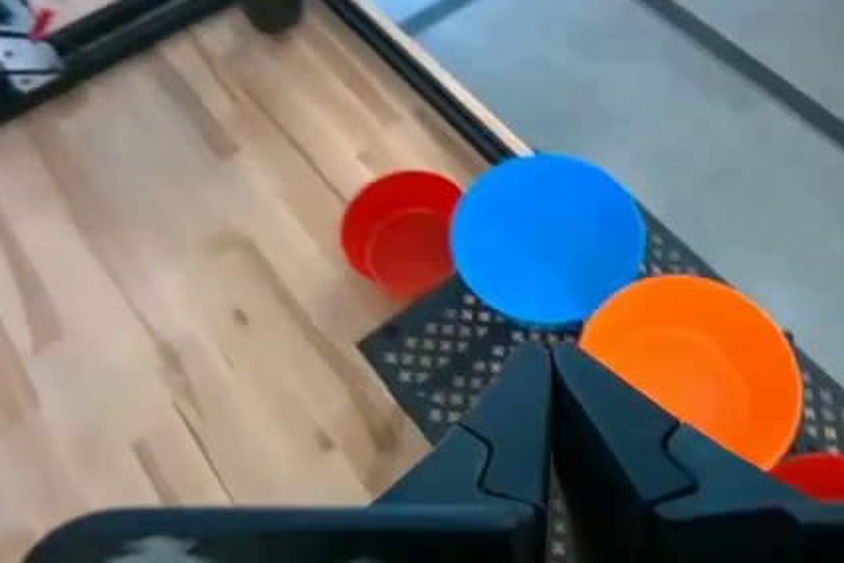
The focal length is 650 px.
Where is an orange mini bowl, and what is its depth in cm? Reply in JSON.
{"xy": [690, 341], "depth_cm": 39.1}
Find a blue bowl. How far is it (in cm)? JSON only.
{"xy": [549, 221], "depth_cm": 43.2}
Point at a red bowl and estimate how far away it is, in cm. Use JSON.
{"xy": [395, 226], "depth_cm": 61.2}
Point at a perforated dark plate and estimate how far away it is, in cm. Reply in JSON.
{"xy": [434, 351], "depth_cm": 41.5}
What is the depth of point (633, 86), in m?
1.813
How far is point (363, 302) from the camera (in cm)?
58.1
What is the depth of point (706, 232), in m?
1.577
